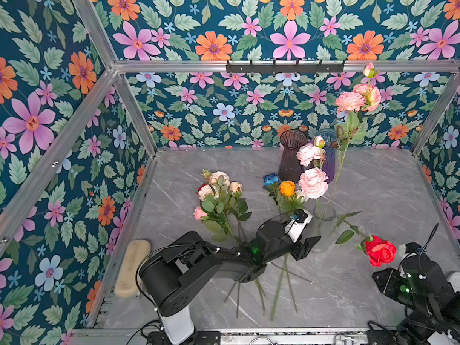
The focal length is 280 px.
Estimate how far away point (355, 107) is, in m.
0.675
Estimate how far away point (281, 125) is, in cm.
116.0
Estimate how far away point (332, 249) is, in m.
0.932
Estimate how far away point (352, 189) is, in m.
1.089
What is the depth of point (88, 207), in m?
0.863
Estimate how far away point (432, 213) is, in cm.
102.0
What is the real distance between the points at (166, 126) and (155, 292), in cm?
84.5
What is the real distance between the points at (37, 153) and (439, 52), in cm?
121.5
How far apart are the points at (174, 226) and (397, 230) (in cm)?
80.0
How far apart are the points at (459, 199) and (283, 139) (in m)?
0.670
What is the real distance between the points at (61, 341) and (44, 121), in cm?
58.3
